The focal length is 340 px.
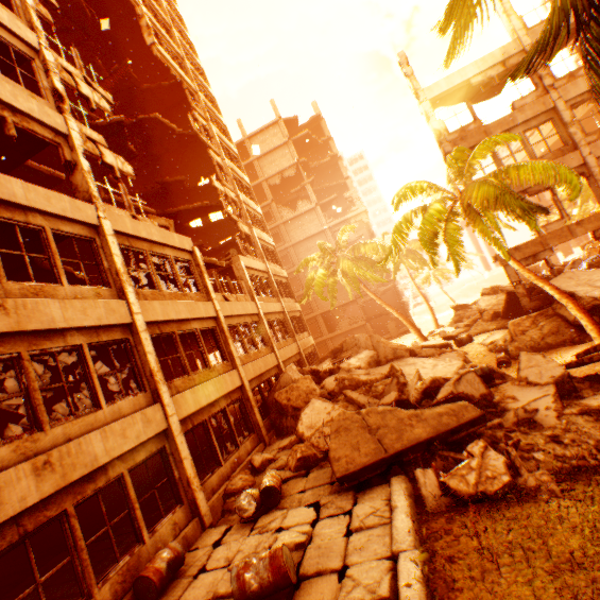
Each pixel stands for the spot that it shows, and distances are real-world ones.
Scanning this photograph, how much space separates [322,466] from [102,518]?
820cm

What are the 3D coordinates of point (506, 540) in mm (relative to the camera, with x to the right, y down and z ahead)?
(3011, 3513, 5106)

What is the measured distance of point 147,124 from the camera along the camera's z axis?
22.4 metres

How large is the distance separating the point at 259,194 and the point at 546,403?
43.6m

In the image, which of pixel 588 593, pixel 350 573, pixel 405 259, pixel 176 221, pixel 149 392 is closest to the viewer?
pixel 588 593

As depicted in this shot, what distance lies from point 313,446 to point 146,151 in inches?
983

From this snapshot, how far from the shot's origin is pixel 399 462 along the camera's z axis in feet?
27.4

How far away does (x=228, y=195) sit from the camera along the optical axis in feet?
75.7

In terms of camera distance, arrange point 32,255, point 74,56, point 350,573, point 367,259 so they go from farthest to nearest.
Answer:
1. point 367,259
2. point 74,56
3. point 32,255
4. point 350,573

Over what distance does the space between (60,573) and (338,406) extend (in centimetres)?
887

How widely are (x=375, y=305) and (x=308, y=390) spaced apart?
1469 inches

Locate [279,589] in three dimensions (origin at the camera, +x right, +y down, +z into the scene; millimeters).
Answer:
(-314, 4411, 5193)

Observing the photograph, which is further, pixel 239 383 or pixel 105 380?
pixel 105 380

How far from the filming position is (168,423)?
9.02 metres

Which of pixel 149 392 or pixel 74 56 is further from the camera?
pixel 74 56

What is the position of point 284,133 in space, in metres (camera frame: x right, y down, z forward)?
(-2.08, -21.29, 43.15)

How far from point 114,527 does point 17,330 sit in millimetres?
7620

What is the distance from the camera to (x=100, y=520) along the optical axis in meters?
11.5

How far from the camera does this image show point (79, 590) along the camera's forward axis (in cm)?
723

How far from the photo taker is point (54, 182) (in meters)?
16.2

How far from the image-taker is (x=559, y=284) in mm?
14881

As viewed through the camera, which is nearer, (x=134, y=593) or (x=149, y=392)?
(x=134, y=593)

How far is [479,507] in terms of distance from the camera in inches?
237
